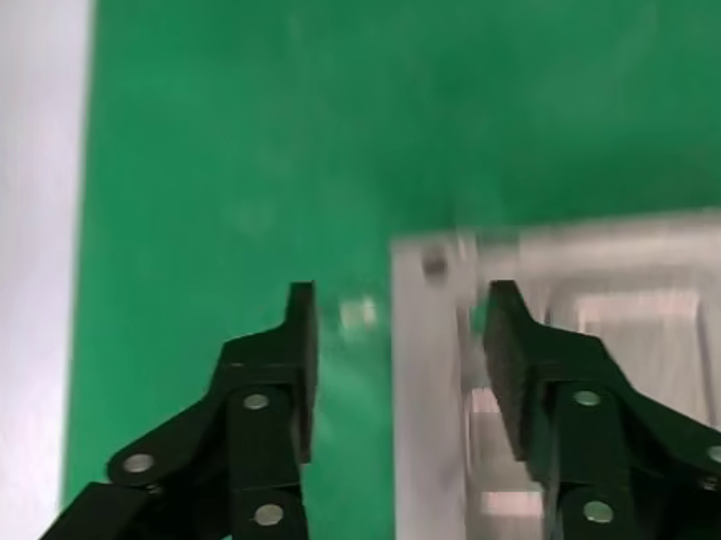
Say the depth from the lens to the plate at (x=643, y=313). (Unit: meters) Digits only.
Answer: 0.23
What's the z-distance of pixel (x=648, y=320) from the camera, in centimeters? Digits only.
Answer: 23
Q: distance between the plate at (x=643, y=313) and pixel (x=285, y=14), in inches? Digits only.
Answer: 7
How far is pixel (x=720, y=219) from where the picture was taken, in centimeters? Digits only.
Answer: 23
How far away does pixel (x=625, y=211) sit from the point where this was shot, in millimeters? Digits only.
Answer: 247
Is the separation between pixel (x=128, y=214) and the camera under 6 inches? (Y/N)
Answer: N.
